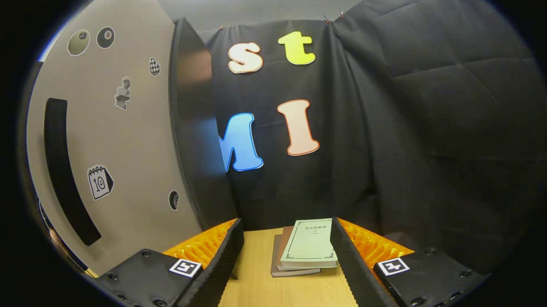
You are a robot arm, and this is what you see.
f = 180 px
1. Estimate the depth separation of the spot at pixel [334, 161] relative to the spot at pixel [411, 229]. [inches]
12.9 in
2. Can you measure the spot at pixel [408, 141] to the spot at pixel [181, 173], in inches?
29.2 in
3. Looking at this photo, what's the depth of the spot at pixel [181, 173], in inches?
14.0 in
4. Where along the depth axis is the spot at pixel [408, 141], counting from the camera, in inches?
21.1 in
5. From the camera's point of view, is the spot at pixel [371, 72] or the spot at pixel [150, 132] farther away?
The spot at pixel [371, 72]
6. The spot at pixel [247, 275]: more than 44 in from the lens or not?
No
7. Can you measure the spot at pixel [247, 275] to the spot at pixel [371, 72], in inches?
40.7 in
